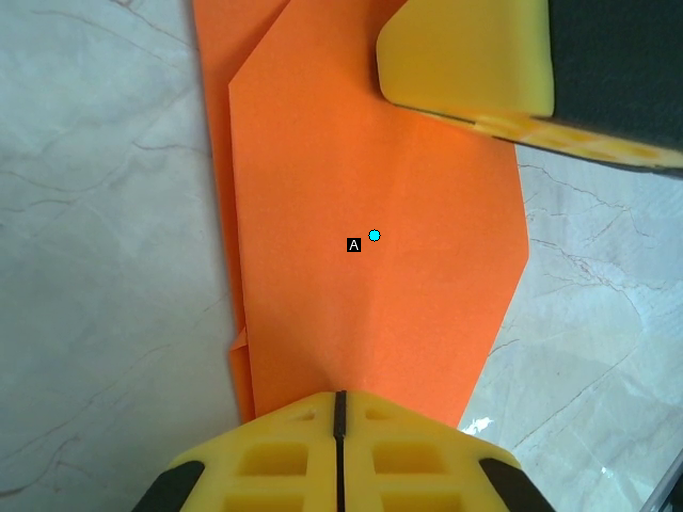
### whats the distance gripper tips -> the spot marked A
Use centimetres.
around 4.2 centimeters

